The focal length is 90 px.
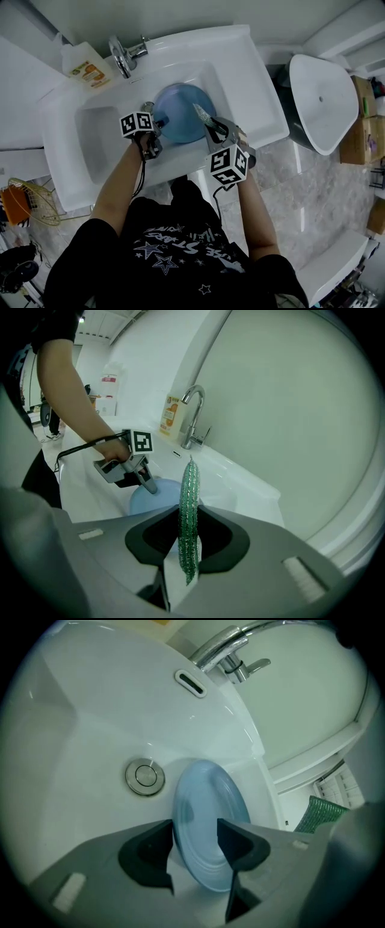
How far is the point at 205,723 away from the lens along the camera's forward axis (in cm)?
15.5

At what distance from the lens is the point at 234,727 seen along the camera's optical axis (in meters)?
0.17

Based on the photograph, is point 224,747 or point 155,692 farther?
point 224,747

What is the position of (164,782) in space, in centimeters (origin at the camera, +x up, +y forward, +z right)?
(-1.5, 15.1, -4.9)

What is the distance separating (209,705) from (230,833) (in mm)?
177

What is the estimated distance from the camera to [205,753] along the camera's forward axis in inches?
8.51

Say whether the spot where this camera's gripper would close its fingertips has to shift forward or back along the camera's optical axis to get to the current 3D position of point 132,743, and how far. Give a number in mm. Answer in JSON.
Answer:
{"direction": "forward", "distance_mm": 21}

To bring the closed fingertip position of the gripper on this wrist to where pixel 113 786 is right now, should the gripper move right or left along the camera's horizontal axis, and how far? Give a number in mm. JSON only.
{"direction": "left", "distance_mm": 112}

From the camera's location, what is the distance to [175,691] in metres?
0.10

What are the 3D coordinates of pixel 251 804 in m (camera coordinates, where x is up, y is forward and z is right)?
(-0.091, 0.234, 0.170)

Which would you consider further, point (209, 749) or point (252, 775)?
point (252, 775)

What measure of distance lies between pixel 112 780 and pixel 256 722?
1.776ft

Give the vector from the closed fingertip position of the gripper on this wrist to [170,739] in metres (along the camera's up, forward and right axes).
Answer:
(0.119, 0.054, -0.051)

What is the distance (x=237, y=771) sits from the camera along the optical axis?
0.28 meters

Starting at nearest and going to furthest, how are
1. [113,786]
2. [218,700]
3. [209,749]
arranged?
[113,786] < [218,700] < [209,749]

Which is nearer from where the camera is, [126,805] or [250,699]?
[126,805]

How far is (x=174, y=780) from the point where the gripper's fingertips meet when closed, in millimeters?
83

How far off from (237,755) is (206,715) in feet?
0.51

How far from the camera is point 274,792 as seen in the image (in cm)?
30.1

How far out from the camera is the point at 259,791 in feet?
0.77

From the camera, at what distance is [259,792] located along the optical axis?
23.4 centimetres

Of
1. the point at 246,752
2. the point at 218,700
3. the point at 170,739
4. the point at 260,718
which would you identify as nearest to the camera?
the point at 218,700

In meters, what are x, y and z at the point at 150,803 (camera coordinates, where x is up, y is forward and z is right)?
(-0.043, 0.124, -0.064)

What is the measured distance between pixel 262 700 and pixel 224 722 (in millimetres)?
324

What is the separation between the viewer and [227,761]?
10.26 inches

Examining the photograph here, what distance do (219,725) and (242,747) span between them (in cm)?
10.7

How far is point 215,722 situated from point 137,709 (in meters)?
0.14
